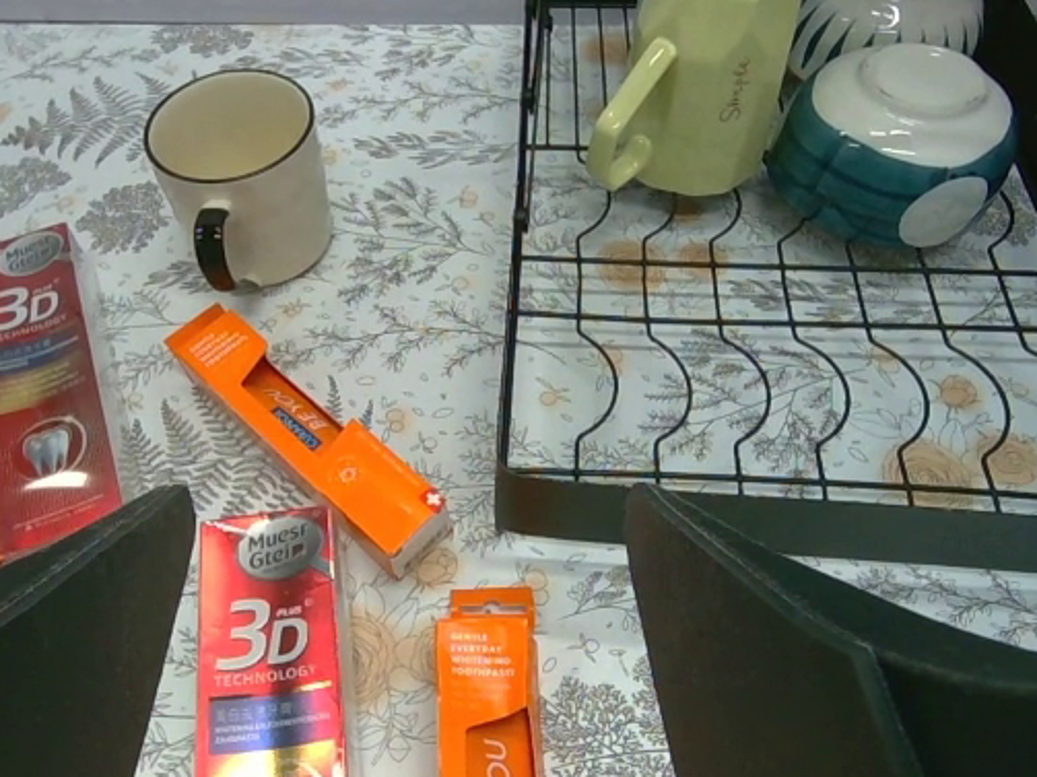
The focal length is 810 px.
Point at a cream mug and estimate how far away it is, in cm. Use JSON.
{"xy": [231, 143], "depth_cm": 44.5}
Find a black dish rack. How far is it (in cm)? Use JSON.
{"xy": [565, 493], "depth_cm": 31.1}
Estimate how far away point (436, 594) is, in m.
0.36
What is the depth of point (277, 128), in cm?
43.9
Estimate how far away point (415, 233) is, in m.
0.48
